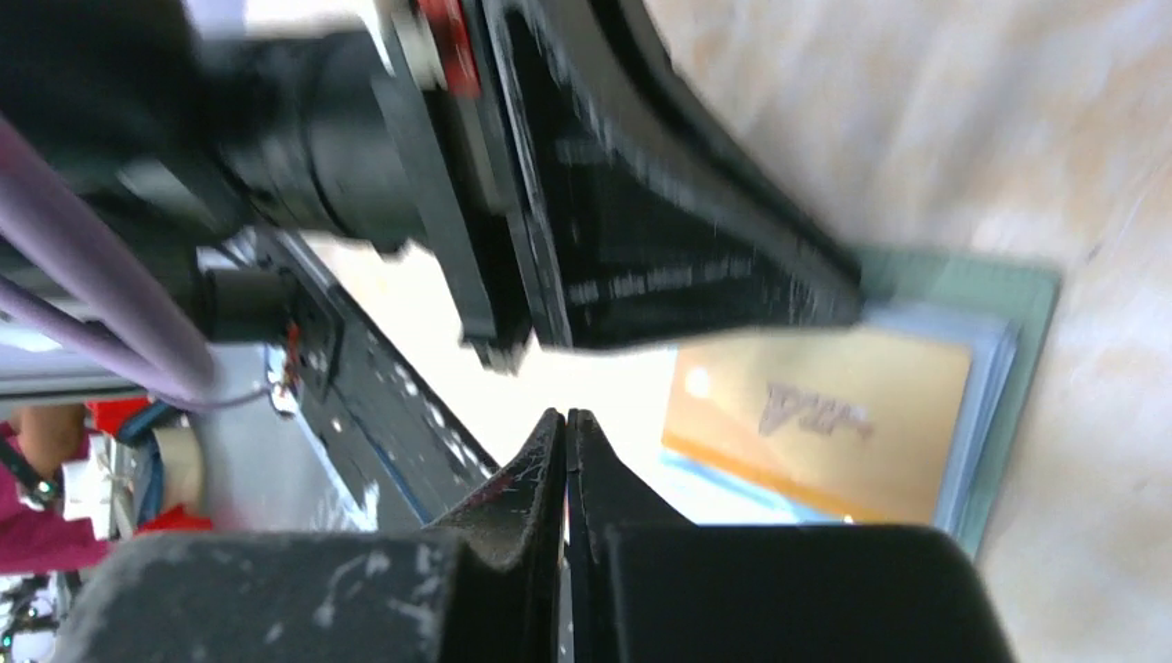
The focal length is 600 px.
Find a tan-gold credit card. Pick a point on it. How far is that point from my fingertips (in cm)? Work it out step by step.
Where the fingertips would meet: pixel (570, 418), depth: about 14.9 cm
Tan-gold credit card: pixel (811, 410), depth: about 18.8 cm
Forward = object depth - fingertip depth = 18.8 - 14.9 = 3.9 cm
Right of the fingertips: about 7.5 cm
Down from the fingertips: about 0.3 cm
Distance = sqrt(forward^2 + right^2 + down^2) = sqrt(3.9^2 + 7.5^2 + 0.3^2) = 8.5 cm
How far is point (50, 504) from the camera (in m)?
1.14
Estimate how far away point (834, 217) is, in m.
0.18
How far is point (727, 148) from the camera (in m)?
0.15
